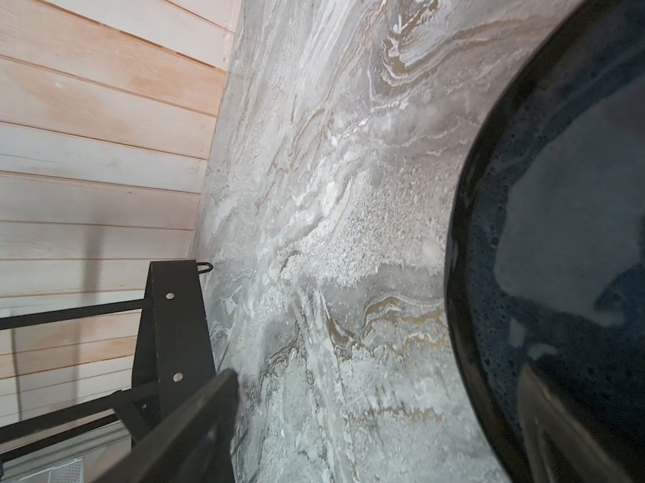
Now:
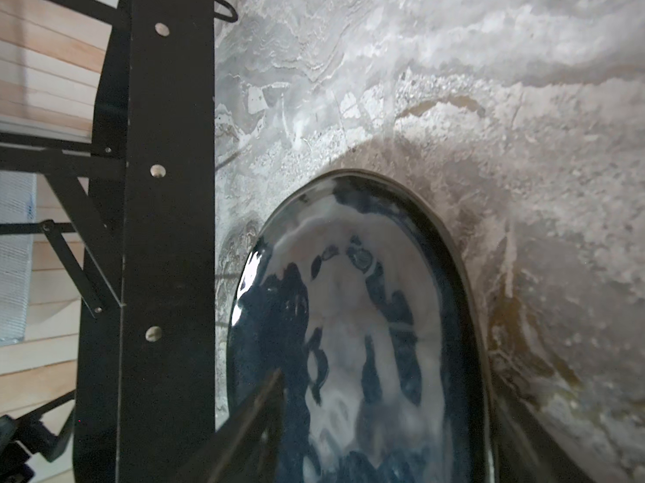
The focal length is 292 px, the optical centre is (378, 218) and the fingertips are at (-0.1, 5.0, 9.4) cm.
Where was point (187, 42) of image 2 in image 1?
[185, 295]
